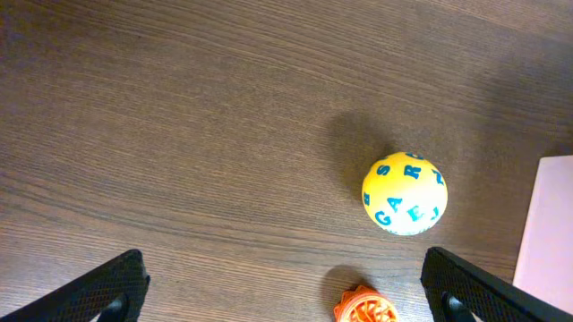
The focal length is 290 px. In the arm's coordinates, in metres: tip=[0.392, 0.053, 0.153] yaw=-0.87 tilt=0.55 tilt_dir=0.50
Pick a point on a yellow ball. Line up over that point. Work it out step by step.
Yellow ball: pixel (405, 189)
Spot straight below the gripper: (264, 215)
Gap right in the image: about 0.099 m
Gap up in the image: about 0.023 m
Image right, in the arm's axes = (cos(yaw), sin(yaw)) = (cos(-0.87), sin(-0.87)) = (0.645, -0.764)
Image up, in the arm's axes = (-sin(yaw), cos(yaw)) = (0.764, 0.645)
Move = gap right * image right + gap up * image up = 0.099 * (0.645, -0.764) + 0.023 * (0.764, 0.645) = (0.081, -0.061) m
Goal = tip + move = (0.392, 0.053) + (0.081, -0.061) = (0.473, -0.008) m
Length of the move = sqrt(0.081^2 + (-0.061)^2) = 0.101 m
Lined up before the move (within 0.02 m)? 0.101 >= 0.02, so no
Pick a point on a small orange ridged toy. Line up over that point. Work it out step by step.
Small orange ridged toy: pixel (364, 307)
Spot straight below the gripper: (264, 215)
Gap right in the image: about 0.084 m
Gap up in the image: about -0.075 m
Image right, in the arm's axes = (cos(yaw), sin(yaw)) = (cos(-0.87), sin(-0.87)) = (0.645, -0.764)
Image up, in the arm's axes = (-sin(yaw), cos(yaw)) = (0.764, 0.645)
Move = gap right * image right + gap up * image up = 0.084 * (0.645, -0.764) + (-0.075) * (0.764, 0.645) = (-0.003, -0.113) m
Goal = tip + move = (0.392, 0.053) + (-0.003, -0.113) = (0.389, -0.060) m
Length of the move = sqrt((-0.003)^2 + (-0.113)^2) = 0.113 m
Lined up before the move (within 0.02 m)? 0.113 >= 0.02, so no
